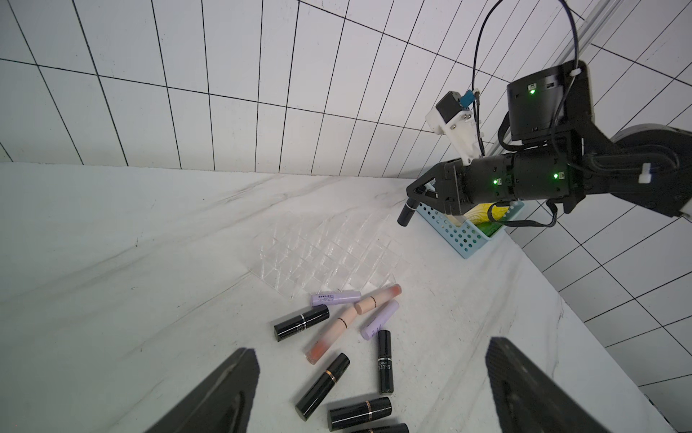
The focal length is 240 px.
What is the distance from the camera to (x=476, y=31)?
508 millimetres

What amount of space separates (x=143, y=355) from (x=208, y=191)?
0.836ft

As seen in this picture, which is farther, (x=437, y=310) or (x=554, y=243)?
(x=554, y=243)

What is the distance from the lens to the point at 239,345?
12.03 inches

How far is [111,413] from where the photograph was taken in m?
0.234

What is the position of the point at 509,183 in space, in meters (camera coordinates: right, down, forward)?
(0.154, -0.033, 0.248)

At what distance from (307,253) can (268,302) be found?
0.102m

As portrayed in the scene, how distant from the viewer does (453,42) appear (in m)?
0.505

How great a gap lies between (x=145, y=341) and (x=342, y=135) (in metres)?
0.470

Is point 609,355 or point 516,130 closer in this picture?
point 516,130

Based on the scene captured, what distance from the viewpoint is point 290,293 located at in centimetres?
37.1

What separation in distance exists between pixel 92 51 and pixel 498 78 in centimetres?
77.6

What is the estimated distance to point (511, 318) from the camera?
50.1 cm

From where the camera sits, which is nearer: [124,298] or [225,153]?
[124,298]

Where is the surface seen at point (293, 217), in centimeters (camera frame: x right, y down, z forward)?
(-12.4, -0.1, 46.8)

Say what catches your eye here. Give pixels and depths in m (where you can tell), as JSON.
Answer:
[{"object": "black lipstick", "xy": [406, 215], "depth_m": 0.358}, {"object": "loose lipsticks", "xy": [322, 385], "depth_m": 0.295}, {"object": "clear organizer", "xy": [325, 255]}]

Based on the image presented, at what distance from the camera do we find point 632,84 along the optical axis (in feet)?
1.729

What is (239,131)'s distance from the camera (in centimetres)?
46.7
